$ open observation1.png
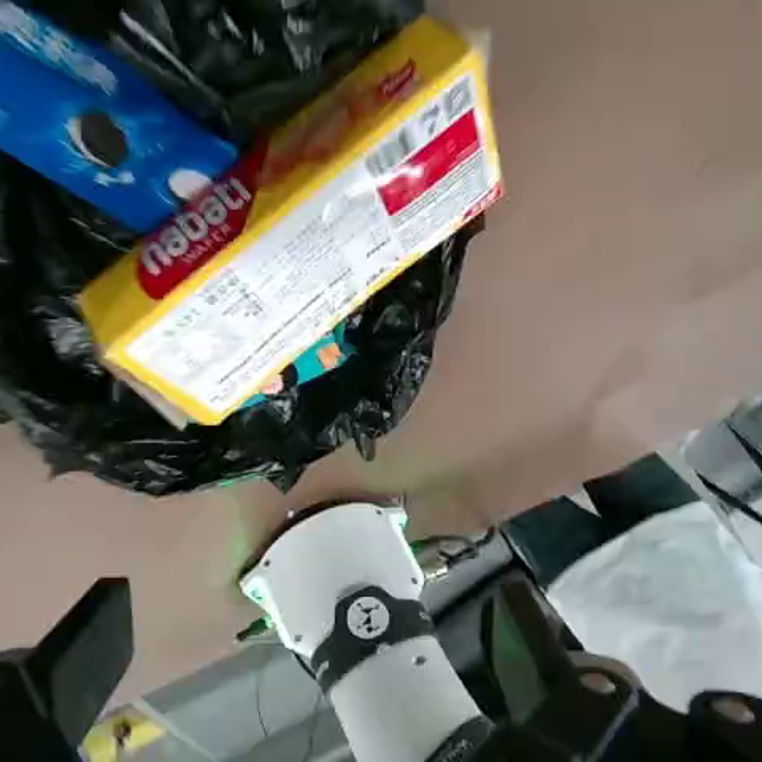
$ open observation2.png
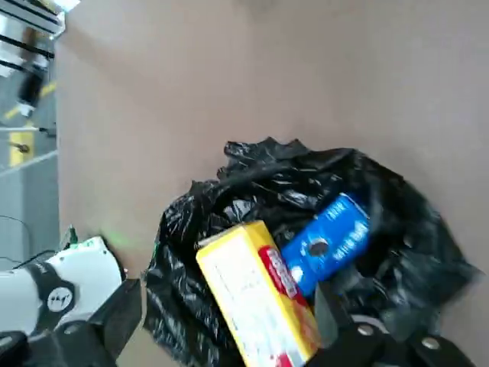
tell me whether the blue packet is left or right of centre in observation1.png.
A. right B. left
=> B. left
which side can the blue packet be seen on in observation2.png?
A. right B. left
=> A. right
